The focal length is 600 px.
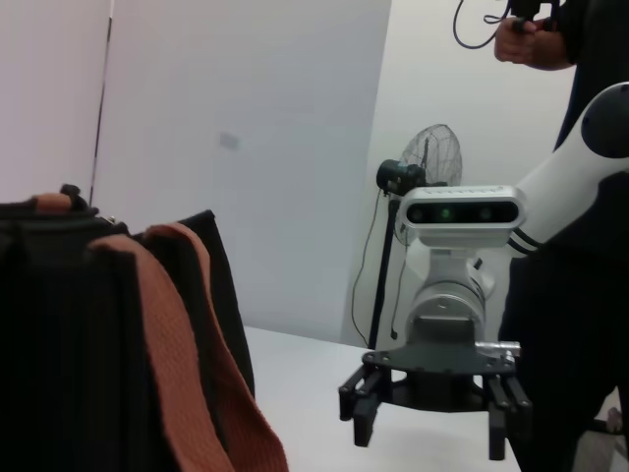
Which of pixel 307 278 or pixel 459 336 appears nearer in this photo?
pixel 459 336

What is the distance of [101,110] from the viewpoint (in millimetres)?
883

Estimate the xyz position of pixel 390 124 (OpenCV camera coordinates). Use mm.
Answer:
(340, -471, 2466)

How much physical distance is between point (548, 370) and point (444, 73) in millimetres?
1670

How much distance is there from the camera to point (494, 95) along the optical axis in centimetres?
239.5

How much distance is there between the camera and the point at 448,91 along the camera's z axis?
241.5cm

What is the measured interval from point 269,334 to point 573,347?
50.8cm

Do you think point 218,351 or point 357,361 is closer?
point 218,351

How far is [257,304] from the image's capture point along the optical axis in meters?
0.88

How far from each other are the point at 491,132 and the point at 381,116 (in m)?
0.44

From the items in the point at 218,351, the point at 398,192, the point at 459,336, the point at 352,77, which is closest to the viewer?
the point at 218,351

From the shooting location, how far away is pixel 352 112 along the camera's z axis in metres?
0.83

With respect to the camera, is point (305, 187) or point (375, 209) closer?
point (305, 187)

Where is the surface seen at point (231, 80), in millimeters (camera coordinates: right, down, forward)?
(-108, -225, 852)

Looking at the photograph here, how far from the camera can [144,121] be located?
87.6 cm

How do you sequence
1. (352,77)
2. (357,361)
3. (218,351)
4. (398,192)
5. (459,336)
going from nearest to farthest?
(218,351) → (459,336) → (357,361) → (352,77) → (398,192)

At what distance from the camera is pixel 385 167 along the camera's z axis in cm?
246.1

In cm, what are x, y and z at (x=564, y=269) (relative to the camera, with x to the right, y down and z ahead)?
(41.3, 5.0, 97.2)

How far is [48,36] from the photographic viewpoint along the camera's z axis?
73.7cm

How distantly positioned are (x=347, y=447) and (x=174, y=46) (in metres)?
0.61

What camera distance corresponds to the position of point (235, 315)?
0.34 meters

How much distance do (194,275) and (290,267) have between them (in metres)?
0.60

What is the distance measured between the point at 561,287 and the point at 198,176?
604 millimetres
